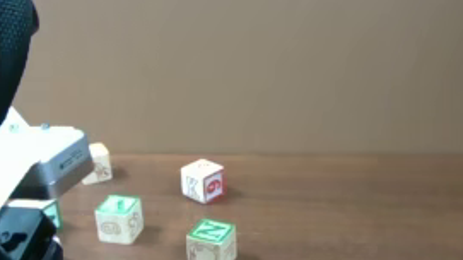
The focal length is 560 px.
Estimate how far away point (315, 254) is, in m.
0.456
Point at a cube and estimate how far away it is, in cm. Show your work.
Position in the image: (212, 236)
Endpoints: (187, 247), (236, 247)
Apparent size = 236 - 187 = 49 px
Real size ≈ 3.8 cm
Distance = focal length · real size / apparent size = 560 · 3.8 / 49 = 43.4 cm
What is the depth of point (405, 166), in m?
0.605
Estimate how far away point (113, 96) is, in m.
0.616
